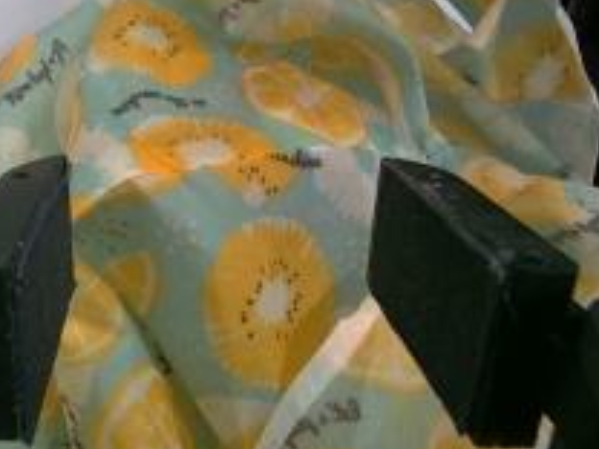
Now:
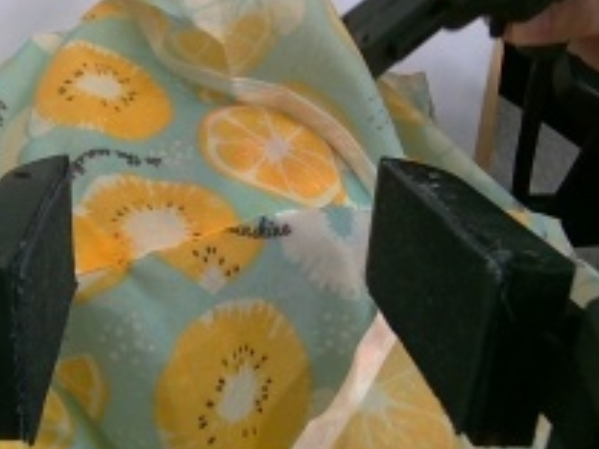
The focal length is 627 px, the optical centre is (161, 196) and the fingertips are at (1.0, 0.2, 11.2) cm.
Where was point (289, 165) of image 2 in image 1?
[320, 111]
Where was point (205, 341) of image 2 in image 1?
[247, 247]
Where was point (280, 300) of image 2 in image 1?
[310, 225]
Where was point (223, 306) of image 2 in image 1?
[262, 220]
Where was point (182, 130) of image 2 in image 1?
[224, 77]
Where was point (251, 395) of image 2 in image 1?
[284, 305]
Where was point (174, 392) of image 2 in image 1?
[221, 286]
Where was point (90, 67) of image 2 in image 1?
[141, 19]
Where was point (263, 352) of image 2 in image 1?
[295, 269]
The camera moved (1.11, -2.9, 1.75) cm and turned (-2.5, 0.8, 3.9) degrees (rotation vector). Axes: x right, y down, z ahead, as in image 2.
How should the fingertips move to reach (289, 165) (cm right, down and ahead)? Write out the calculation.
Match in image 1: (320, 111)
Lens distortion: small
Without the rotation = (320, 111) rotated by (2.5, -0.8, -3.9) degrees = (305, 73)
Parallax in y = 73 − 165 = -92 px
Pixels from centre = 73 − 196 = -123 px
Depth = (focal length × move down − pixels from centre × move ahead) ÷ parallax = (627 × (-2.9) − (-123) × 1.75) ÷ (-92) = (-1818.3 − (-215.25)) ÷ (-92) = -1603.05 ÷ (-92) = 17.4 cm
Right of the camera = (x − centre x) × depth ÷ focal length = (289 − 161) × 17.4 ÷ 627 = 3.6 cm
Down from the camera = (y − centre y) × depth ÷ focal length = (165 − 196) × 17.4 ÷ 627 = -0.9 cm
Offset = (right, down, depth) − fingertips = (3.6, -0.9, 17.4) − (1.0, 0.2, 11.2) = (2.6, -1.1, 6.2) cm
Would closing now pinch that exact spot? no
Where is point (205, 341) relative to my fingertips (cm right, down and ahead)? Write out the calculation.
Match in image 1: (247, 247)
Lens distortion: small
Without the rotation = (247, 247) rotated by (2.5, -0.8, -3.9) degrees = (240, 214)
Parallax in y = 214 − 341 = -127 px
Pixels from centre = 214 − 196 = 18 px
Depth = (focal length × move down − pixels from centre × move ahead) ÷ parallax = (627 × (-2.9) − 18 × 1.75) ÷ (-127) = (-1818.3 − 31.5) ÷ (-127) = -1849.8 ÷ (-127) = 14.6 cm
Right of the camera = (x − centre x) × depth ÷ focal length = (205 − 161) × 14.6 ÷ 627 = 1.0 cm
Down from the camera = (y − centre y) × depth ÷ focal length = (341 − 196) × 14.6 ÷ 627 = 3.4 cm
Offset = (right, down, depth) − fingertips = (1.0, 3.4, 14.6) − (1.0, 0.2, 11.2) = (0.0, 3.2, 3.4) cm
Would closing now pinch that exact spot? no
